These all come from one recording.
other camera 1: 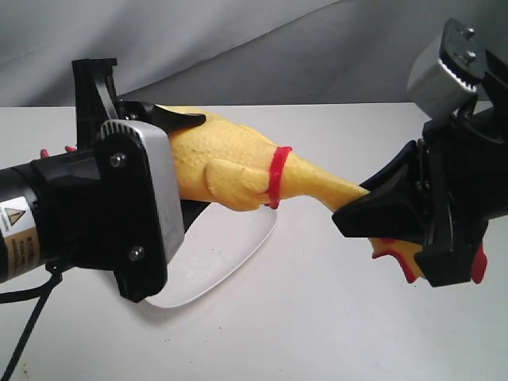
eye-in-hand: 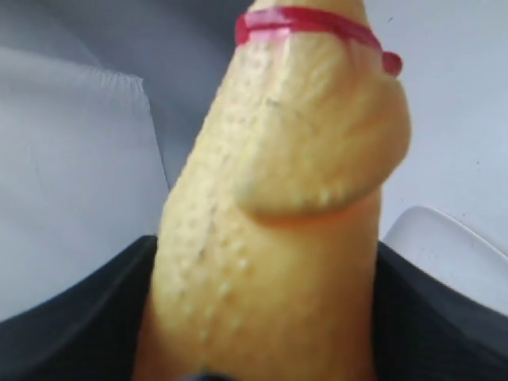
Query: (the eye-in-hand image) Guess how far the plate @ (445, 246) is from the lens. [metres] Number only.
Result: 0.352
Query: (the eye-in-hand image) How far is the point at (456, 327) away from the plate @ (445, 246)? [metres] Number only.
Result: 0.318
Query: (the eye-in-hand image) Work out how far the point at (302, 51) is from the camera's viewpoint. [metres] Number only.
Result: 0.085
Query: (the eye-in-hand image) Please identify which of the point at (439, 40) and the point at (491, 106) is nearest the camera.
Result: point at (491, 106)
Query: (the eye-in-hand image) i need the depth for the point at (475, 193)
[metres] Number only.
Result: 0.335
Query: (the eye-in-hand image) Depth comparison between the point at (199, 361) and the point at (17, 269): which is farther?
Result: point at (17, 269)
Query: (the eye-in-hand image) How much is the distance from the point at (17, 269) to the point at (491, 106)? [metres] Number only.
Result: 0.715
